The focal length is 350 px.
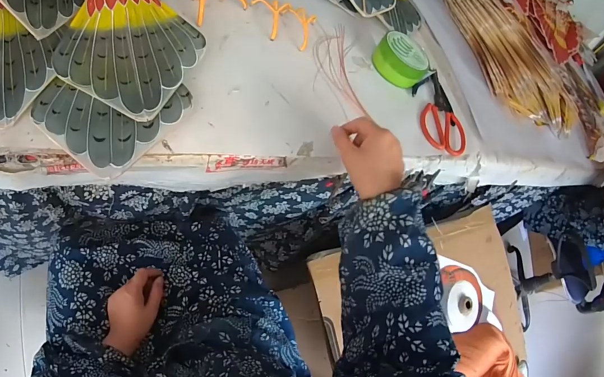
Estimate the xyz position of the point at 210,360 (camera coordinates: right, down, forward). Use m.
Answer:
(-0.122, 0.248, 0.440)

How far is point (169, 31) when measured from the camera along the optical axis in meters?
0.413

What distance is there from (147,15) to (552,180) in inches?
48.90

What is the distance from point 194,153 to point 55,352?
0.372m

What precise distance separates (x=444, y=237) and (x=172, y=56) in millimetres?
773

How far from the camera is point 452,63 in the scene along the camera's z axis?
0.761m

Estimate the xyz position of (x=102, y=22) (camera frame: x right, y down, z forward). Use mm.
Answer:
(-251, -221, 359)

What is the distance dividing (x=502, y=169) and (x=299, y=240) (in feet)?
1.787

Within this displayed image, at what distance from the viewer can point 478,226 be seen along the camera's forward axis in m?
0.964

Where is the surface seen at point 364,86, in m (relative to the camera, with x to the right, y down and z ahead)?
(0.112, -0.174, 0.578)

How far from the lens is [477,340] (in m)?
0.676

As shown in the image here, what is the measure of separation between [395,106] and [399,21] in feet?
0.875

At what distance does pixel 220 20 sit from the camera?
51.9 centimetres

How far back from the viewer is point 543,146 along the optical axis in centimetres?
86.9

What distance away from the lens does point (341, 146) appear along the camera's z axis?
1.377 ft

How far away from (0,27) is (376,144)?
508mm

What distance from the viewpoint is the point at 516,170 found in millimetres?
757

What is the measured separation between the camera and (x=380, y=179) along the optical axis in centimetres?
38.4
